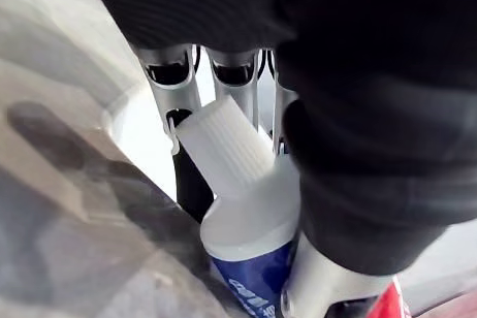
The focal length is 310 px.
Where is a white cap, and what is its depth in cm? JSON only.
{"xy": [224, 146], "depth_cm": 8.8}
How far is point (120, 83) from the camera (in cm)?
12.1
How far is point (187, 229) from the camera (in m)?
0.110
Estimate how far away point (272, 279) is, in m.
0.089
